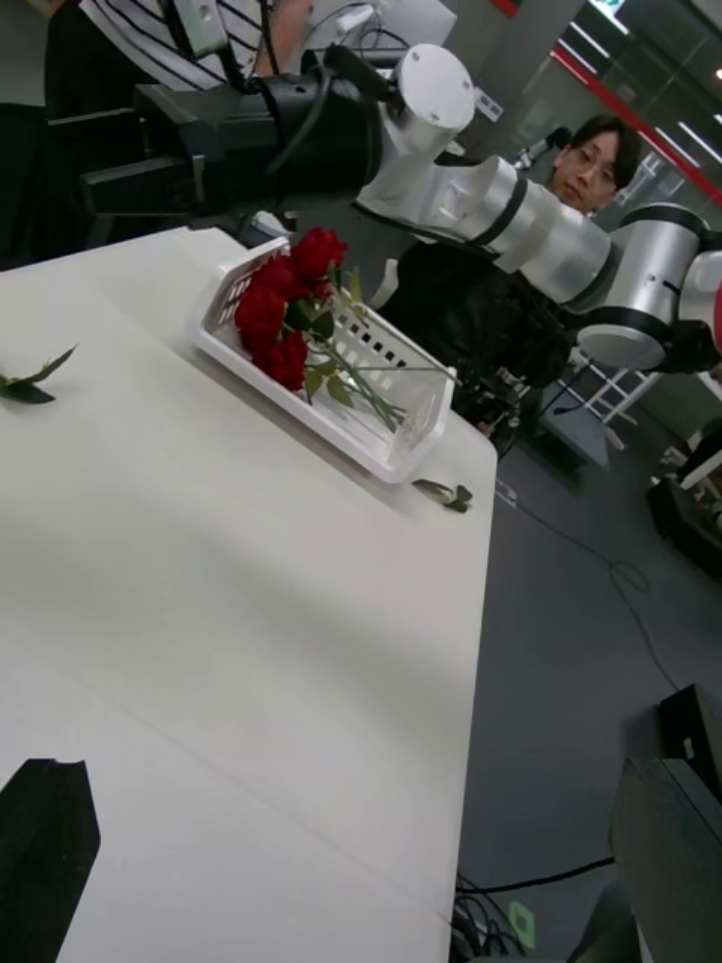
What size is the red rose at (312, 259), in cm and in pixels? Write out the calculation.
Actual size ≈ 7.8 cm
Edge pixels: (298, 274), (336, 237)
Apparent size = √((336 − 298)² + (274 − 237)²) = 53 px
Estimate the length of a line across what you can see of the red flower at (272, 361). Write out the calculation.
Actual size ≈ 7.2 cm
Edge pixels: (253, 361), (304, 361)
Apparent size = 304 − 253 = 51 px
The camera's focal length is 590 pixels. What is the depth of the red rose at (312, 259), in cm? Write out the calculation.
Distance = focal length × actual size ÷ apparent size = 590 × 7.8 ÷ 53 = 86.8 cm
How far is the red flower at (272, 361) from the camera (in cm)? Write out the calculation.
Distance = focal length × actual size ÷ apparent size = 590 × 7.2 ÷ 51 = 83.3 cm
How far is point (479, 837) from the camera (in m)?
1.487
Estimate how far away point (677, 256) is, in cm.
50.7
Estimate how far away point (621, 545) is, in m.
3.356
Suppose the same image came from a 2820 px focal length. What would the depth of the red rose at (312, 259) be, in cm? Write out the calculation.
Distance = focal length × actual size ÷ apparent size = 2820 × 7.8 ÷ 53 = 415.0 cm
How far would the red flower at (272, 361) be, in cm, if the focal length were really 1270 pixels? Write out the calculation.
Distance = focal length × actual size ÷ apparent size = 1270 × 7.2 ÷ 51 = 179.3 cm
